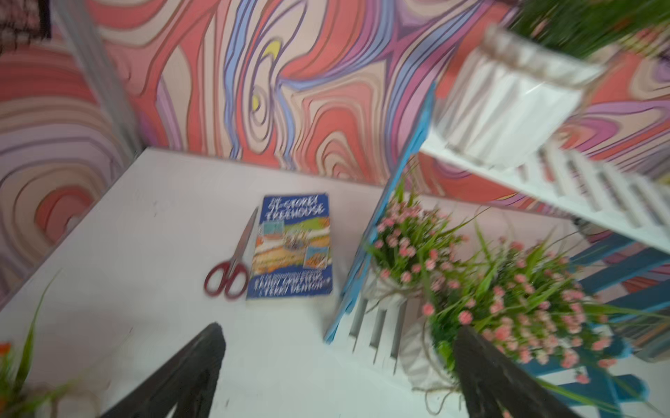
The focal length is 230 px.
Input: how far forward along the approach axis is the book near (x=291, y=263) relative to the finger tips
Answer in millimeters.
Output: About 242 millimeters.
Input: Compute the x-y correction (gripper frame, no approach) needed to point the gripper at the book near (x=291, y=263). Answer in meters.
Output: Shift 0.072 meters left and 0.166 meters down.
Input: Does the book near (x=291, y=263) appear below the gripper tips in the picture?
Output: No.
